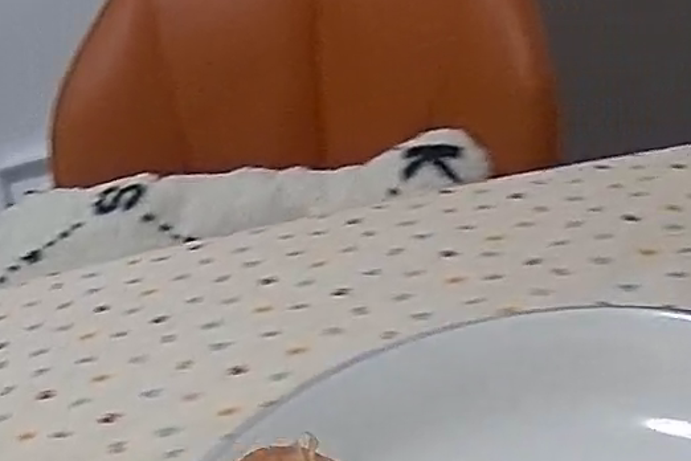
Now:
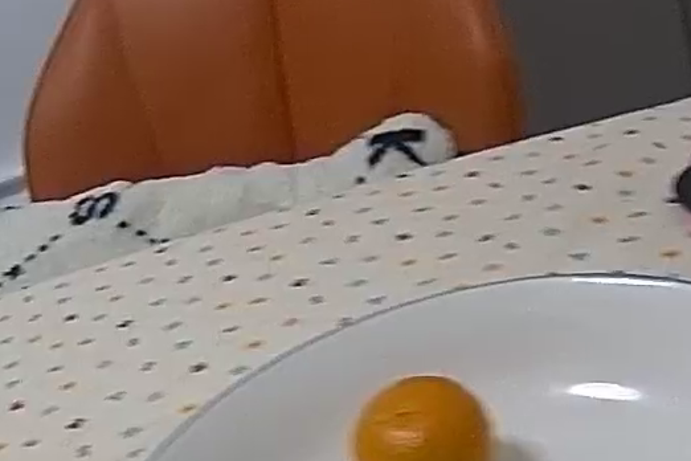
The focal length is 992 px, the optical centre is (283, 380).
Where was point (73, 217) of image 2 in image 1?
[97, 206]
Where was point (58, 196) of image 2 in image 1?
[83, 184]
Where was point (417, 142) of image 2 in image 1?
[454, 158]
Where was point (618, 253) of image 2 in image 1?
[668, 287]
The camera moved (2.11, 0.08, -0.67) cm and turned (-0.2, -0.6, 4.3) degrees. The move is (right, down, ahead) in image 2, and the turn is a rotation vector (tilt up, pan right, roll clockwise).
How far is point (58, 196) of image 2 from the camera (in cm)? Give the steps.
Same point in image 1: (83, 184)
Lens distortion: too large to triangulate
Depth ≈ 88.3 cm
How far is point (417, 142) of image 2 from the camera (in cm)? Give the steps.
Same point in image 1: (454, 158)
Lens distortion: small
Without the rotation = (454, 158) rotated by (0.2, 0.6, -4.3) degrees = (448, 141)
Disparity in x = 448 - 417 = 31 px
Pixels from centre = 448 - 283 = 165 px
Depth = (focal length × move right - pixels from centre × move ahead) / disparity = (992 × 2.11 - 165 × (-0.67)) / 31 = (2093.12 - (-110.55)) / 31 = 2203.67 / 31 = 71.1 cm
